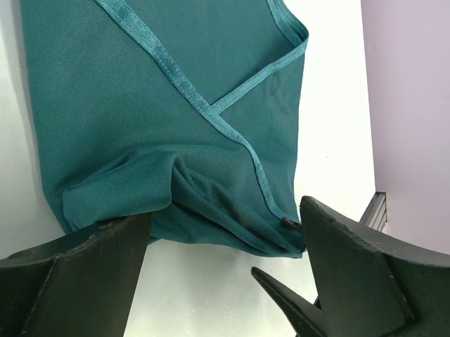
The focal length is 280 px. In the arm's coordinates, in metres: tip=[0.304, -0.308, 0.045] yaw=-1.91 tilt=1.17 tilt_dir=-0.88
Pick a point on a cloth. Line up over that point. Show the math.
Cloth: at (174, 124)
Going straight down, the gripper lands at: (186, 200)
Error right in the image ≈ -0.006 m
Error up in the image ≈ 0.047 m
Image right, in the arm's axes = (cos(yaw), sin(yaw)) = (cos(-1.91), sin(-1.91)) = (-0.333, -0.943)
Image up, in the arm's axes = (-sin(yaw), cos(yaw)) = (0.943, -0.333)
Move = error right * image right + error up * image up = -0.006 * (-0.333, -0.943) + 0.047 * (0.943, -0.333) = (0.046, -0.010) m
Target = tip + move = (0.304, -0.308) + (0.046, -0.010) = (0.350, -0.318) m
Length of the move = sqrt(0.046^2 + (-0.010)^2) = 0.047 m
Lined up before the move (within 0.02 m)? 0.047 >= 0.02, so no
